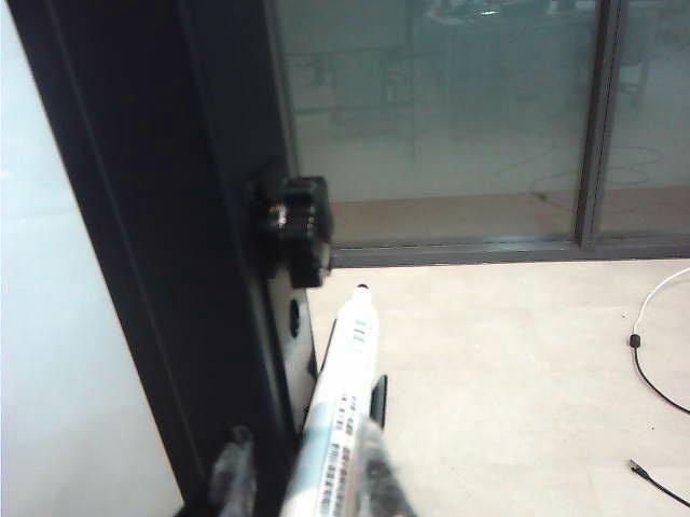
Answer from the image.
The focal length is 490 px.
Question: Depth estimate for point (x=151, y=242), please. (in mm)
Answer: 79 mm

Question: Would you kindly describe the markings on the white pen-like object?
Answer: It has dark printed lettering and a barcode-like pattern of lines along its side.

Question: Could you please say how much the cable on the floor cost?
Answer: Can't tell from the photo

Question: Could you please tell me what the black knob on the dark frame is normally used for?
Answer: Tightening or loosening by hand

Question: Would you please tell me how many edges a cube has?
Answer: A cube has twelve edges.

